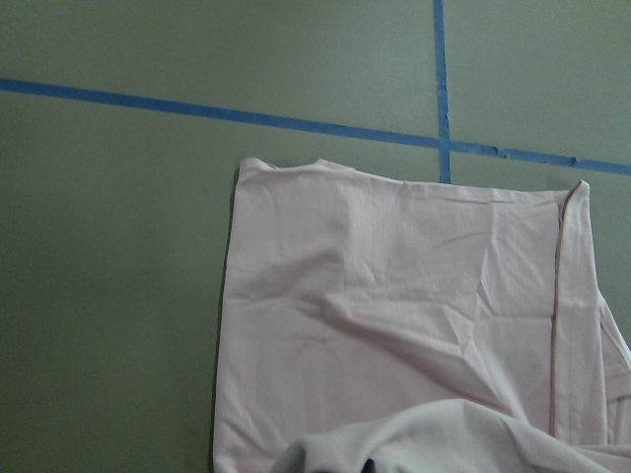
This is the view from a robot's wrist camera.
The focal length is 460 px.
Measured point to point, the spot at pixel <418, 31> and the blue tape crossing at pixel <441, 146> are 0.118 m apart.
The spot at pixel <333, 163> lies at roughly 0.378 m from the camera.
The camera's distance to the spot at pixel <256, 176> comes out to 0.361 m.
From the spot at pixel <333, 163> to the spot at pixel <402, 194> it is 0.063 m.
